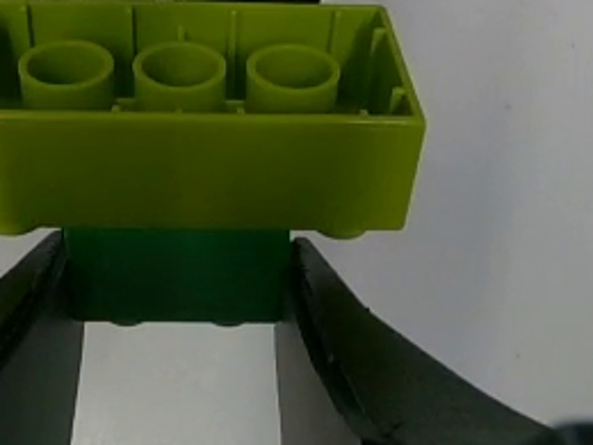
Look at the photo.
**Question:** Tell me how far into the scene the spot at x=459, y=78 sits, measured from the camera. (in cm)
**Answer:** 41.9 centimeters.

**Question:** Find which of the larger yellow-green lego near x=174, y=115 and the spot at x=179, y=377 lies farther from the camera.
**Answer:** The spot at x=179, y=377.

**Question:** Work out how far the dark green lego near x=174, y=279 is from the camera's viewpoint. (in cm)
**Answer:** 13.1 centimeters.

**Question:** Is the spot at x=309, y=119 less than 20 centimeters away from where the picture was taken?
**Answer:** Yes.

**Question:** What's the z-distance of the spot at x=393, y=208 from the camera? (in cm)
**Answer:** 12.4 centimeters.

